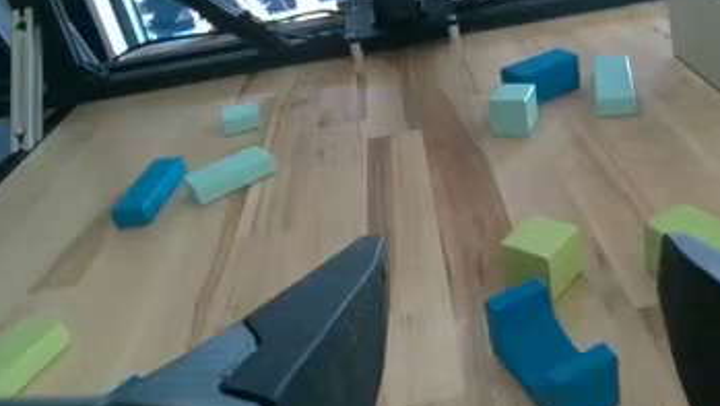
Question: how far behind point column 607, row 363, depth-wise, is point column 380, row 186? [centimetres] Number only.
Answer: 21.9

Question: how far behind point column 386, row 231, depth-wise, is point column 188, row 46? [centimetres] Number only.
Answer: 39.6

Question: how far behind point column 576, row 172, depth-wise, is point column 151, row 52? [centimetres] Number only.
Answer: 39.2

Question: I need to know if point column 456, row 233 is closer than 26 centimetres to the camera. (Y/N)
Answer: N.

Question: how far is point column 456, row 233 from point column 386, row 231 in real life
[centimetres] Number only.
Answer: 4.5

